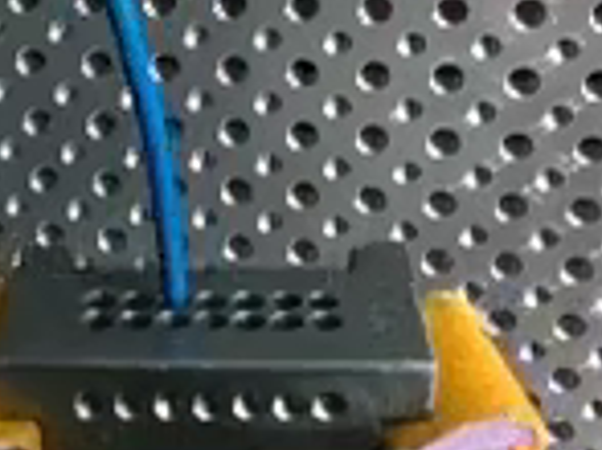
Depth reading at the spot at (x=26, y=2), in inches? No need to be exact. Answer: 14
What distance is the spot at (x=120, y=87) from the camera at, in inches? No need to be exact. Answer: 14
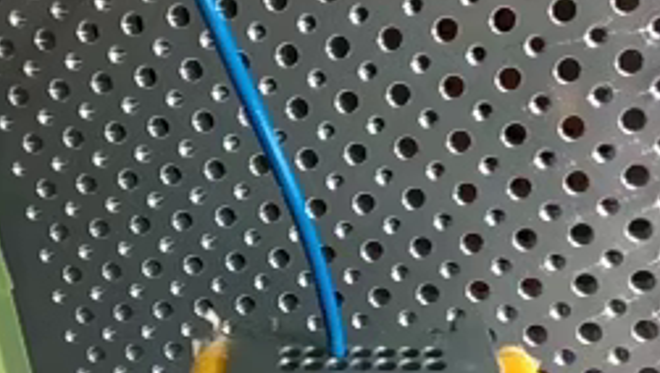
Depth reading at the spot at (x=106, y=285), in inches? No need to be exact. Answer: 14
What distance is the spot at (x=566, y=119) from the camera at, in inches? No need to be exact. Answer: 11
